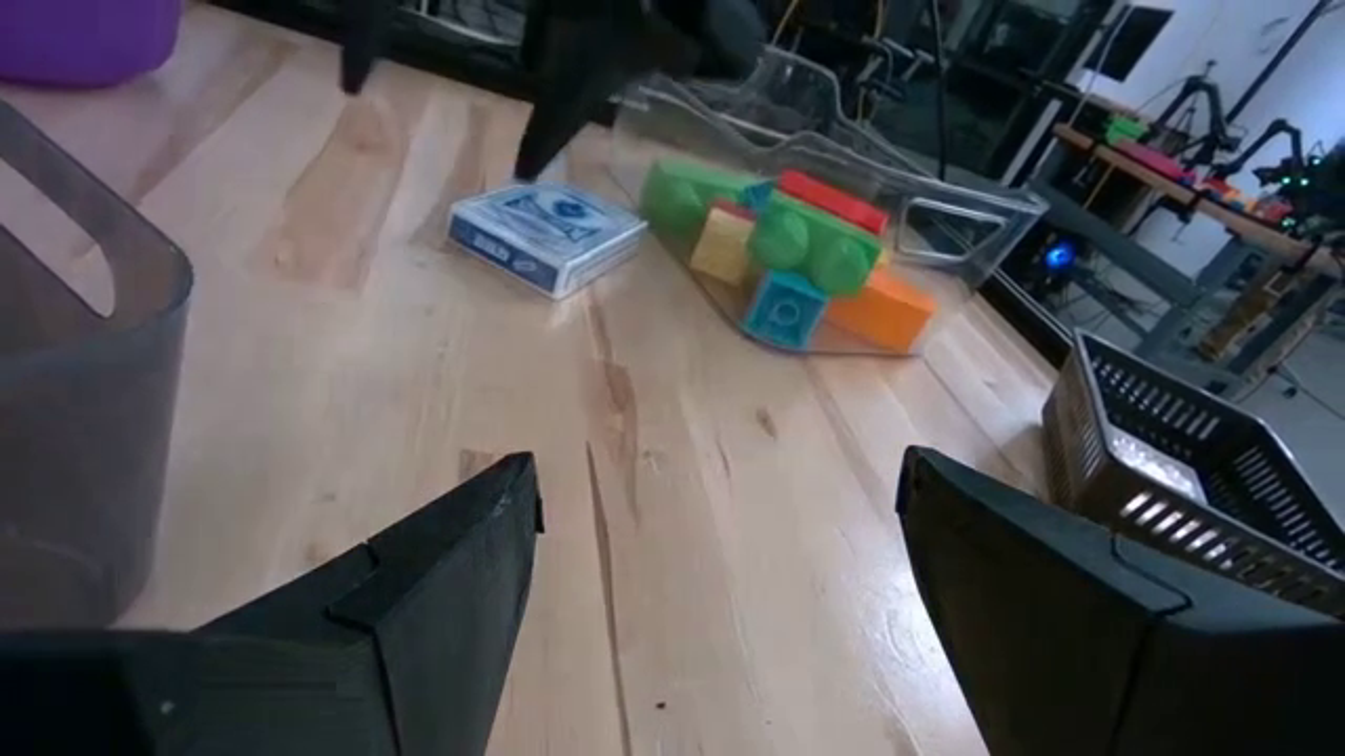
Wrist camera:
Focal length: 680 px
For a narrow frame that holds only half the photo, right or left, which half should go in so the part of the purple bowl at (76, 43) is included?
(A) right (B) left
(B)

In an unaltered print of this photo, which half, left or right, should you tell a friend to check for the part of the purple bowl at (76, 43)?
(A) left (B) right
(A)

